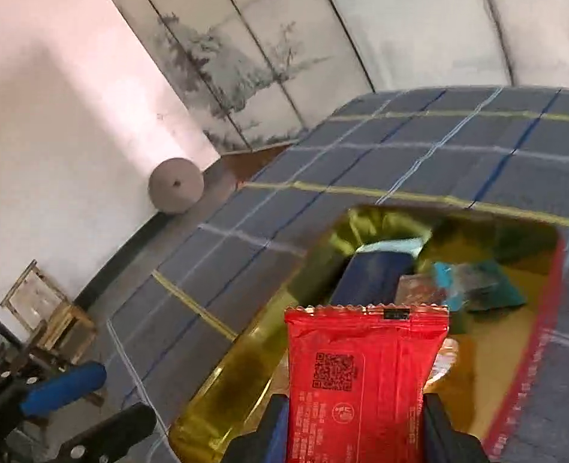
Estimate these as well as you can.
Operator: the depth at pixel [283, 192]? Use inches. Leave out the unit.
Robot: 26.0
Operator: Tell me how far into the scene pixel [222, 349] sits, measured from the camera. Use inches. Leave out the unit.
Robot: 17.0
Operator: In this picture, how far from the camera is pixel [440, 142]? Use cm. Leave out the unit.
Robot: 51.9
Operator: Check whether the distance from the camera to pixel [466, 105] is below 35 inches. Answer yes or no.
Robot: Yes.
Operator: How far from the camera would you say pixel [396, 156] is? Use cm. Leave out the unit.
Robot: 54.9
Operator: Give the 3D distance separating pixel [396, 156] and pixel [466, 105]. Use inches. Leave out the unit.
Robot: 7.0
